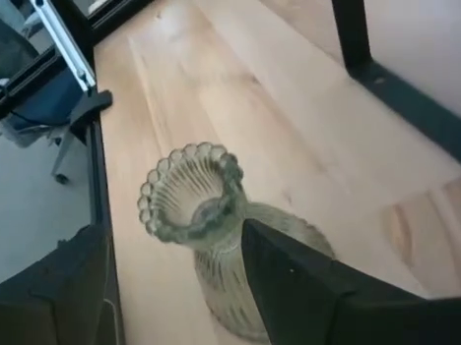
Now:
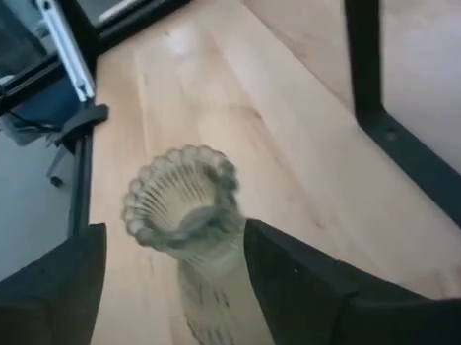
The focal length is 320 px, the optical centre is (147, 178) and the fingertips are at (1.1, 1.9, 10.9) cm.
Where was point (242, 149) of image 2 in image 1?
[245, 114]
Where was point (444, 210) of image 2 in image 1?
[433, 139]
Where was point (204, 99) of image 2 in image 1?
[203, 73]
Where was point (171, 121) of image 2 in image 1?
[174, 97]
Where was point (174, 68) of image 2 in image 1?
[170, 47]
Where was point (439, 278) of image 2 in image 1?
[430, 195]
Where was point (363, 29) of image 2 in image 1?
out of view
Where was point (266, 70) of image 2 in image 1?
[258, 37]
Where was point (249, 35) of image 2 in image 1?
[238, 7]
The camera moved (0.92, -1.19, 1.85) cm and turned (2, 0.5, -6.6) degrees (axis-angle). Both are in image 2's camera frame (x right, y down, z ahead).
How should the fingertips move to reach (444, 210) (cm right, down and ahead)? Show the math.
In image 1: (433, 139)
Lens distortion: small
Corrected for the turn = (433, 139) rotated by (-2, -0.5, 6.6) degrees = (429, 183)
Parallax in y = 183 − 210 = -27 px
Pixels from centre = 183 − 178 = 5 px
Depth = (focal length × move down − pixels from centre × move ahead) / parallax = (320 × (-1.19) − 5 × 1.85) / (-27) = (-380.8 − 9.25) / (-27) = -390.05 / (-27) = 14.4 cm
Right of the camera ≈ 13.6 cm
Down from the camera ≈ 1.5 cm
Offset = (right, down, depth) − fingertips = (13.6, 1.5, 14.4) − (1.1, 1.9, 10.9) = (12.5, -0.4, 3.5) cm
Between the fingers? no
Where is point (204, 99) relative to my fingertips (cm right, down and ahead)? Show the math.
In image 1: (203, 73)
Lens distortion: small
Corrected for the turn = (203, 73) rotated by (-2, -0.5, 6.6) degrees = (210, 92)
Parallax in y = 92 − 99 = -7 px, too small to triangulate
Estimated depth ≈ 27.9 cm
Right of the camera = (x − centre x) × depth / focal length = (204 − 147) × 27.9 / 320 = 5.0 cm
Down from the camera = (y − centre y) × depth / focal length = (99 − 178) × 27.9 / 320 = -6.9 cm
Offset = (right, down, depth) − fingertips = (5.0, -6.9, 27.9) − (1.1, 1.9, 10.9) = (3.9, -8.8, 17.0) cm
Between the fingers? no
